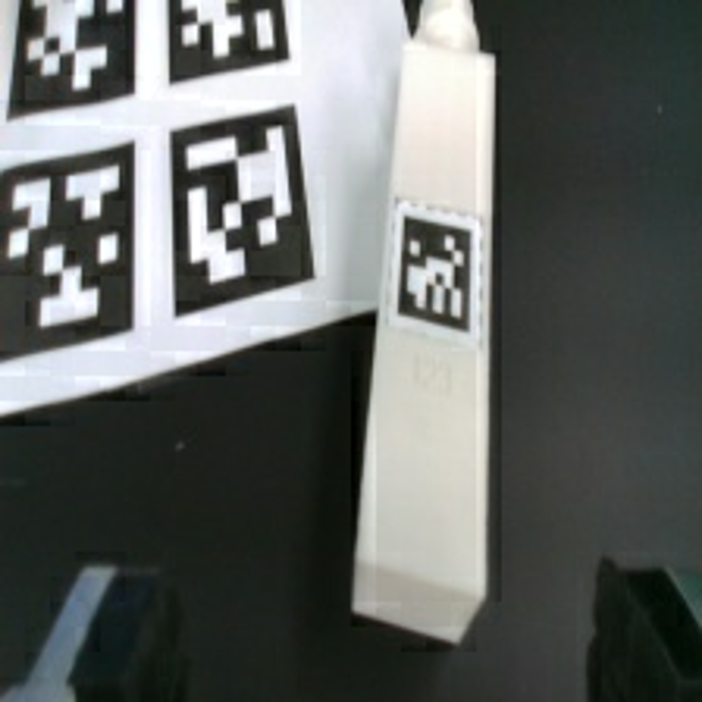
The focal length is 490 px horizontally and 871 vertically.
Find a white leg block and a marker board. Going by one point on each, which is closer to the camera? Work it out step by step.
White leg block: pixel (430, 346), depth ≈ 13.2 cm
Marker board: pixel (158, 189), depth ≈ 18.3 cm
Depths: 13.2 < 18.3
Closer to the camera: white leg block
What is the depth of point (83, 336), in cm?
16.4
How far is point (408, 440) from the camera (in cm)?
12.4
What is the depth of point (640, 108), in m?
0.20
